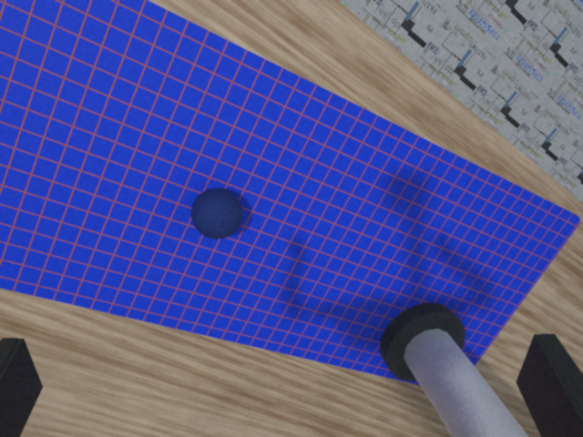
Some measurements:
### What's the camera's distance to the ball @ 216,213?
Estimated at 38.0 centimetres.

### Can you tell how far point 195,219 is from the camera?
The camera is 38.7 centimetres from point 195,219.

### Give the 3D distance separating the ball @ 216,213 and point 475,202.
25.3 centimetres

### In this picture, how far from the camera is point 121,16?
Close to 34.0 centimetres.

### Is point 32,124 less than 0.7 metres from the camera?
Yes.

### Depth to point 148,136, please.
Point 148,136 sits about 37.9 centimetres away.

